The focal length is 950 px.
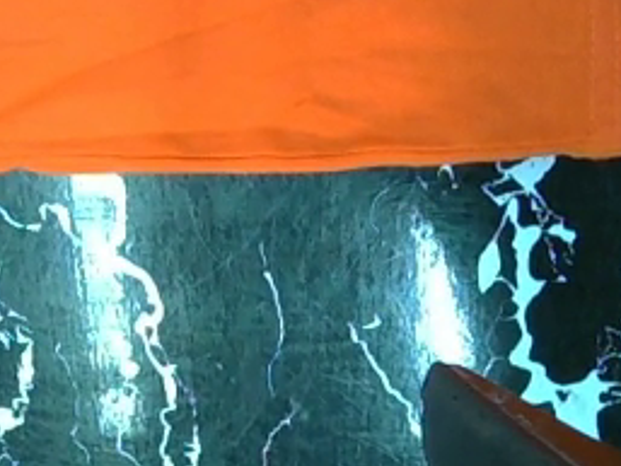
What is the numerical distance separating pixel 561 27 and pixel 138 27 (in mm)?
122

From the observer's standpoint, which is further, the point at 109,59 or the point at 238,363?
the point at 238,363

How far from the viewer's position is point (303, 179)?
0.979 ft

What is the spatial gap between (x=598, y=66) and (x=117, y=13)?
0.140 meters

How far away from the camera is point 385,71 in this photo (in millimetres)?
282

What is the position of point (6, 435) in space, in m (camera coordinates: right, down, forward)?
(-0.114, 0.077, 0.343)

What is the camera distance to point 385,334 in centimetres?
30.9

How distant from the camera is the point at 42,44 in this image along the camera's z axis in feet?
0.964

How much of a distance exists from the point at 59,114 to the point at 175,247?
0.057 m

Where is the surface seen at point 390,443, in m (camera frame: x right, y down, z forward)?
(0.026, 0.070, 0.320)

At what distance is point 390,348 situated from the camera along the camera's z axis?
31.0 cm

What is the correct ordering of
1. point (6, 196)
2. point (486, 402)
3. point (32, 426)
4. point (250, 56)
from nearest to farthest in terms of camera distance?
point (486, 402) → point (250, 56) → point (6, 196) → point (32, 426)

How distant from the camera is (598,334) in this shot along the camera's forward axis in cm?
29.9

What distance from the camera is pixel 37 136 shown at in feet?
0.992

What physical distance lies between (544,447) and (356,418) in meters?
0.215

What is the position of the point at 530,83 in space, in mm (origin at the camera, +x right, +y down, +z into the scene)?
(60, -42, 277)

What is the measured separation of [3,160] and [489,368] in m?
0.172

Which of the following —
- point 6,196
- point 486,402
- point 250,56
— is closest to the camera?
point 486,402

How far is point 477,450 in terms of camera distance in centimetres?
12.7

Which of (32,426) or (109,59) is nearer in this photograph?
(109,59)

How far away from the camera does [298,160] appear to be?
0.292 meters

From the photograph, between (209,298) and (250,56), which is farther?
(209,298)

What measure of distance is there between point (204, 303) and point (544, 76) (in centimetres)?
12.7
